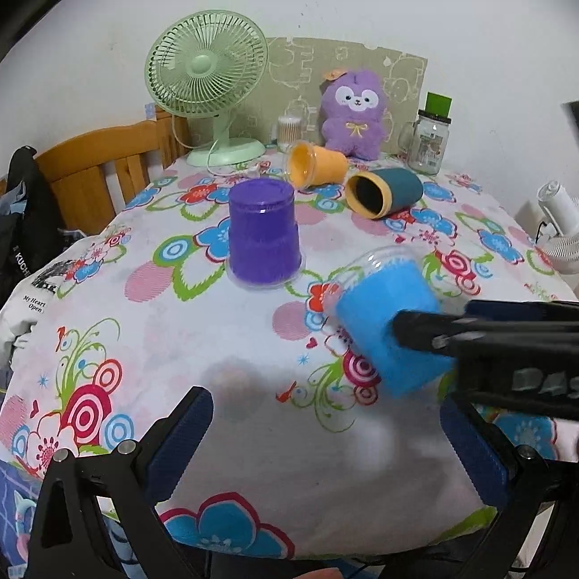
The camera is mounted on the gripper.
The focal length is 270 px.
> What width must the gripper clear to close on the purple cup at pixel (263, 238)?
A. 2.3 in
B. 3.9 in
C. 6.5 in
A
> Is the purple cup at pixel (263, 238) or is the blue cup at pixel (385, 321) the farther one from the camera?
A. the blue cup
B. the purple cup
B
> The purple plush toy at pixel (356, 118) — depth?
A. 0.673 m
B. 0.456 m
B
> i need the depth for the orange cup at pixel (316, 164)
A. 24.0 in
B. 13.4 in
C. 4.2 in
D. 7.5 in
B
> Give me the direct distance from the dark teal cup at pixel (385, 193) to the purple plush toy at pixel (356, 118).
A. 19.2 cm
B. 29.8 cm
B
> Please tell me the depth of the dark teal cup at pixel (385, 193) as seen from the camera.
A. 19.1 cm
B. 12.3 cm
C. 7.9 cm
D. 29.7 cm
D
